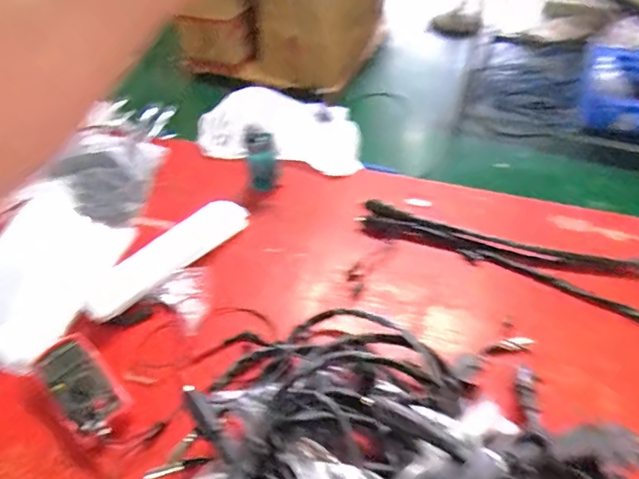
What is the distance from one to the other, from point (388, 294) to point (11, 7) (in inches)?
32.24

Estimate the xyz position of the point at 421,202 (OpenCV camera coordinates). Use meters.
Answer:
(0.235, -0.086, 1.076)

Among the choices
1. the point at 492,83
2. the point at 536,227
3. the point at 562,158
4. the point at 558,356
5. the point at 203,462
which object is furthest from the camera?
the point at 492,83

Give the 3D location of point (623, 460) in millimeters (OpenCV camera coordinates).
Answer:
(385, 281, 592)

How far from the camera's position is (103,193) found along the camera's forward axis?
1102 millimetres

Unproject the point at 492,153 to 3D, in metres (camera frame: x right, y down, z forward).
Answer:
(0.912, -0.454, 2.457)

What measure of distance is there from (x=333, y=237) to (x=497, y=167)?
1736 millimetres

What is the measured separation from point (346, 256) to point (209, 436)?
1.522 ft

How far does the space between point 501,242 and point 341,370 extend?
0.50 meters

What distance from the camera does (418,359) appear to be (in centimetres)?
79.2

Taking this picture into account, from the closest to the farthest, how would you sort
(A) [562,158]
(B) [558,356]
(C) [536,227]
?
(B) [558,356] → (C) [536,227] → (A) [562,158]

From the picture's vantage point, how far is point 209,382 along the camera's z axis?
2.763 feet

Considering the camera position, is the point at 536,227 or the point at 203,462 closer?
the point at 203,462

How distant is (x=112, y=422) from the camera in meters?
0.74

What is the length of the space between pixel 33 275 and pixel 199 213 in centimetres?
36.4

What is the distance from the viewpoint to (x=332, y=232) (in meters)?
1.04

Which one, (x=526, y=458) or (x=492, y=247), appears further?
(x=492, y=247)

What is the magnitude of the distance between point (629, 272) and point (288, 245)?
0.72 meters

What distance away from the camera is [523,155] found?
7.966ft

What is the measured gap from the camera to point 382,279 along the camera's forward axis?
967 millimetres

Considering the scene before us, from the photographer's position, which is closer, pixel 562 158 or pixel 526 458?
pixel 526 458

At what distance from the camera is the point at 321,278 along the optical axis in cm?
97.6

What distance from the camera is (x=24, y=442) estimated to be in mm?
775
